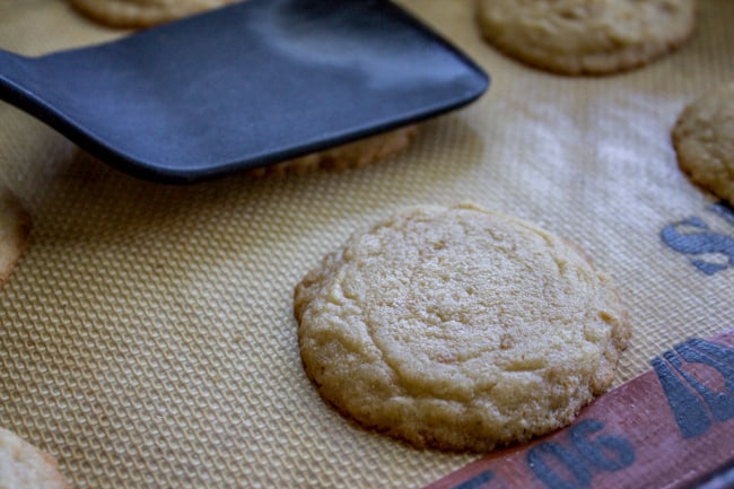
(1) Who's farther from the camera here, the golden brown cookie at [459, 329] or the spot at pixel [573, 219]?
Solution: the spot at pixel [573, 219]
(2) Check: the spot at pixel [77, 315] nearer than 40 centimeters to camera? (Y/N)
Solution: Y
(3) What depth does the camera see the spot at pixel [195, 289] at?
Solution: roughly 29.7 centimeters
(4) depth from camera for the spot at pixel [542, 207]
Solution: roughly 32.2 centimeters
